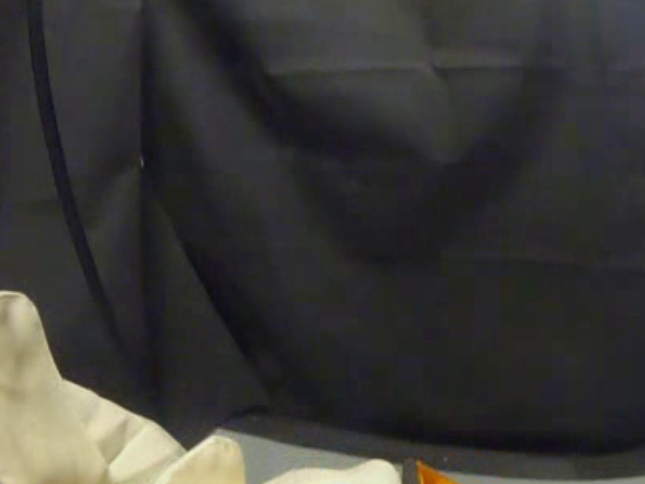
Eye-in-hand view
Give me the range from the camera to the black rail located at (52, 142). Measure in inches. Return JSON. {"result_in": 20.9}
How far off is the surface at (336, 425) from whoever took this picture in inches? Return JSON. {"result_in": 41.5}
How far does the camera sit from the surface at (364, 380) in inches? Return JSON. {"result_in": 38.6}
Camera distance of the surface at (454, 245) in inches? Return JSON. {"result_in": 32.9}
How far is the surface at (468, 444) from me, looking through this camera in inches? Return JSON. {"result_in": 37.3}
